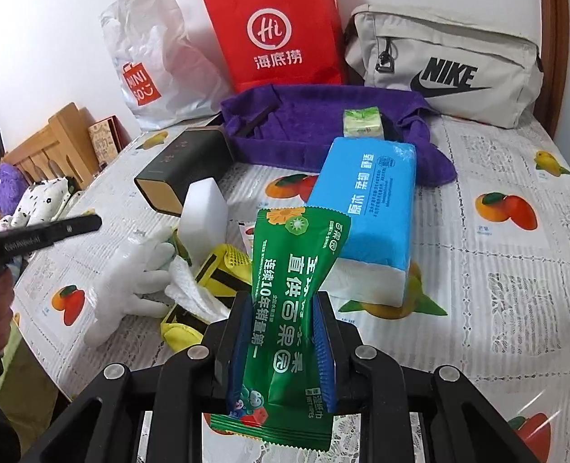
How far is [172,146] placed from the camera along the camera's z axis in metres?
0.348

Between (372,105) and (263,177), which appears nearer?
(263,177)

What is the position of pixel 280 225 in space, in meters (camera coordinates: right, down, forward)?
(-0.002, -0.003, 0.140)

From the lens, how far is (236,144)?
372 millimetres

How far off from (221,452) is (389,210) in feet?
0.722

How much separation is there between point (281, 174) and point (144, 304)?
22.5 centimetres

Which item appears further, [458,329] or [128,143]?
[128,143]

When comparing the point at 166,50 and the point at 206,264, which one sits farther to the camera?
the point at 166,50

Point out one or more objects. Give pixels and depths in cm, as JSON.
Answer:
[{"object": "yellow bag", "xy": [217, 278], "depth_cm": 23.7}, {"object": "dark box", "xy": [181, 170], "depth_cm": 30.6}, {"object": "purple towel", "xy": [321, 120], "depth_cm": 42.2}, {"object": "green wipes packet", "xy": [299, 283], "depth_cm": 12.3}]

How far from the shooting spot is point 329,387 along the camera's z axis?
0.073m

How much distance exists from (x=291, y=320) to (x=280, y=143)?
0.268 metres

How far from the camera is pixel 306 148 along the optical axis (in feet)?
1.070

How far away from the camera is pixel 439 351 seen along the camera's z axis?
0.561 feet

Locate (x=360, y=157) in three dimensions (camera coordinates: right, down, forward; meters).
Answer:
(0.070, -0.068, 0.245)

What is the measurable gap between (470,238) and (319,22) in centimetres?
41.8

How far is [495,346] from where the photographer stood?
0.157 m

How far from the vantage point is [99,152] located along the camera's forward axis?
86.1cm

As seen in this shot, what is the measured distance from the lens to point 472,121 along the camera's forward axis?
1.198ft
